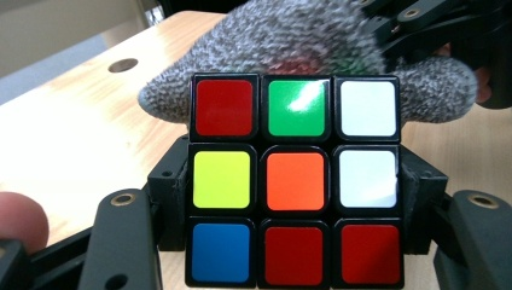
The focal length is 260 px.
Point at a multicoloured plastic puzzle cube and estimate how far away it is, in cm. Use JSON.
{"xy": [294, 201], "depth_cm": 7.9}
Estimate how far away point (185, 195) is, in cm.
8.0
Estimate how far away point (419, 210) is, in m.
0.07
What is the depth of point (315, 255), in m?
0.08
